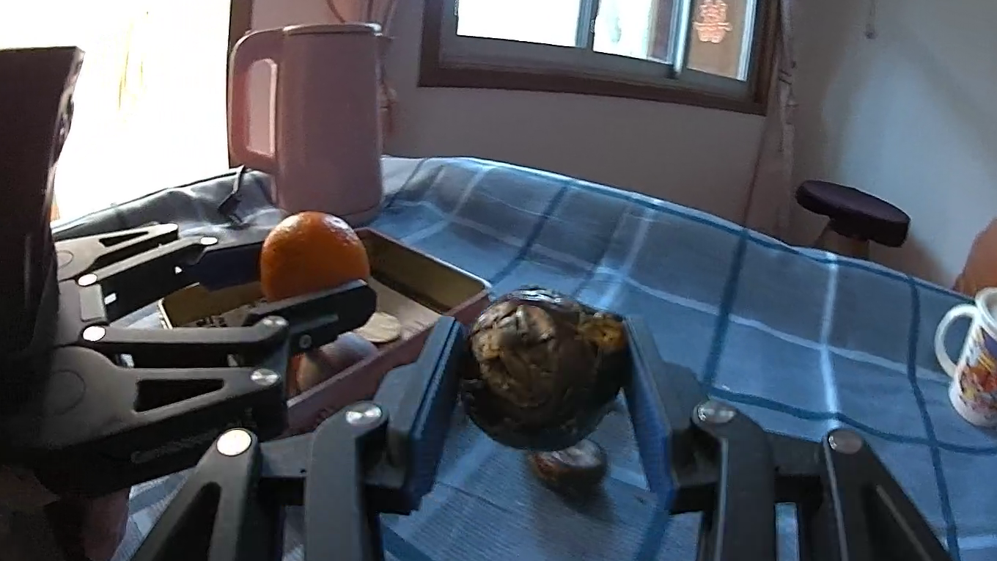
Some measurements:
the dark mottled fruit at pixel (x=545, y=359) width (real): 3.7 cm.
